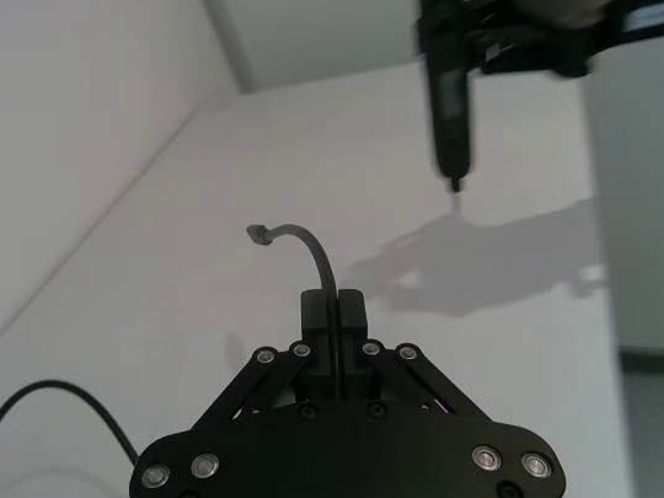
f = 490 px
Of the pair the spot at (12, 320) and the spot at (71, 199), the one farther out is the spot at (71, 199).
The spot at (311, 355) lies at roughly 0.15 metres from the camera.
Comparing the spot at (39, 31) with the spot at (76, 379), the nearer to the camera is the spot at (76, 379).
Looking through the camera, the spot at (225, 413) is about 0.13 metres away.
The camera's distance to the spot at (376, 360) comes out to 0.15 metres.
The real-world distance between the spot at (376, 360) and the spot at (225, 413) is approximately 0.05 metres.
